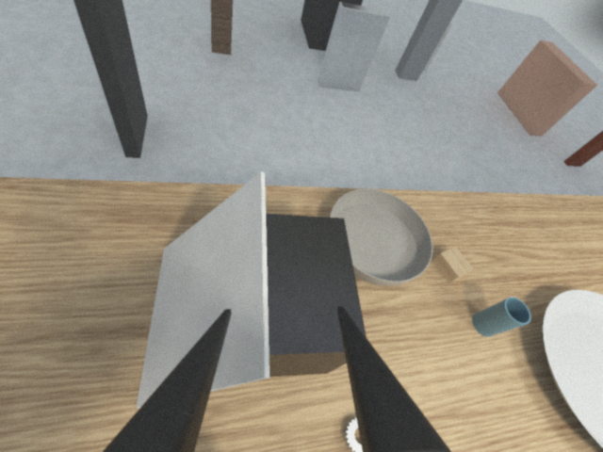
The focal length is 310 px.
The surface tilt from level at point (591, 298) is 44°.
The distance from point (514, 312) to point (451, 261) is 9 centimetres.
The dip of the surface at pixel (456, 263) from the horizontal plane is 1°.
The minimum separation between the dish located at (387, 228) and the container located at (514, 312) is 9 centimetres.
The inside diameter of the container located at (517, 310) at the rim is 3 centimetres.
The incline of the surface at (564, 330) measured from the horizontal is 0°.
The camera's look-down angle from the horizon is 54°.
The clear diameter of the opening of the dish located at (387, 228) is 14 centimetres.
